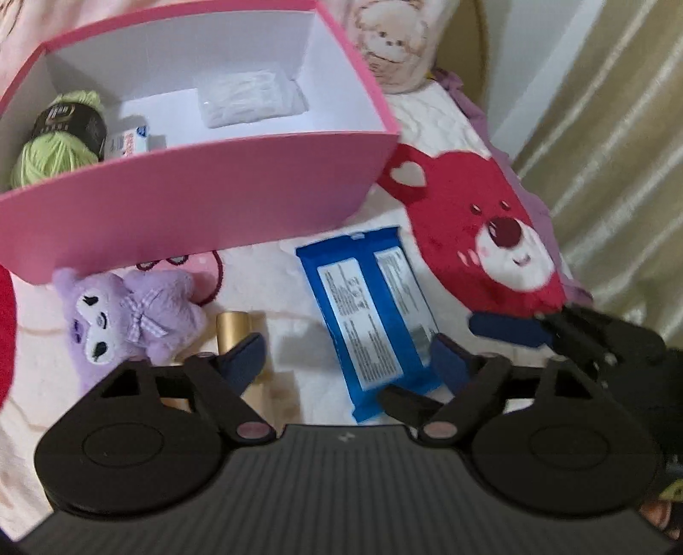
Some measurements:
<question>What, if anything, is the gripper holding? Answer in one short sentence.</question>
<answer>The gripper is not holding anything.</answer>
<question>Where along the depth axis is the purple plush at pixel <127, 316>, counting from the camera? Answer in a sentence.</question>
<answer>I'd estimate 154 millimetres.</answer>
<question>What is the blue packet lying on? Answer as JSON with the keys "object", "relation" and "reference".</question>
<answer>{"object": "blue packet", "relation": "on", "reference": "patterned bedding"}</answer>
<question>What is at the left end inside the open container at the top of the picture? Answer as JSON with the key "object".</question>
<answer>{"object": "light green yarn"}</answer>
